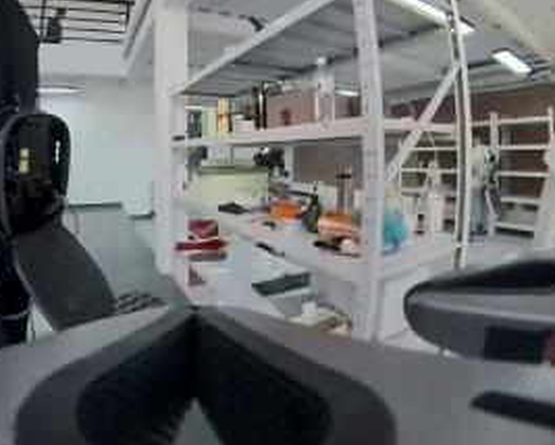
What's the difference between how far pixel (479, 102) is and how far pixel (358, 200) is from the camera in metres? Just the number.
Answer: 3.51
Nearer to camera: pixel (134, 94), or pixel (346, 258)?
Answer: pixel (346, 258)
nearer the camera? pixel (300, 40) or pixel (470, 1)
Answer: pixel (300, 40)
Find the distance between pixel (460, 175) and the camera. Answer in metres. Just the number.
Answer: 1.18
